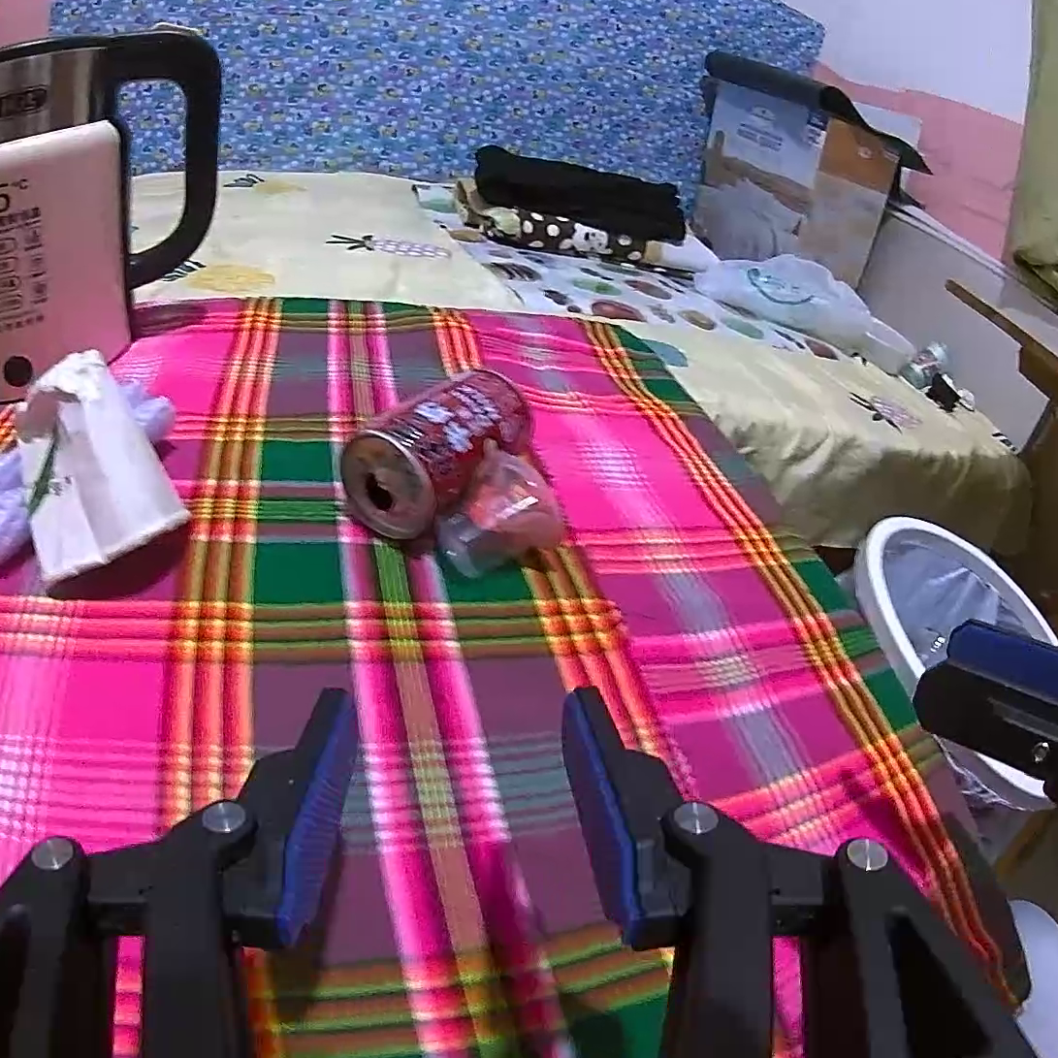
Q: From what you can see on screen, is the red can @ (408, 464) up or down from the electric kettle @ (26, 219)?
A: Down.
Q: which direction does the plaid cloth @ (726, 635) have to move sideways to be centered in the pic?
A: Left.
Q: Considering only width, is the red can @ (408, 464) too wide to pass between fingers opened to 2 centimeters? (yes/no)
A: Yes.
Q: Someone wants to drag the electric kettle @ (26, 219) to the red can @ (408, 464). Do they drag it right or left in the picture?
A: Right.
Q: With the red can @ (408, 464) as the reference, is the plaid cloth @ (726, 635) down or up on screen?
A: Down.
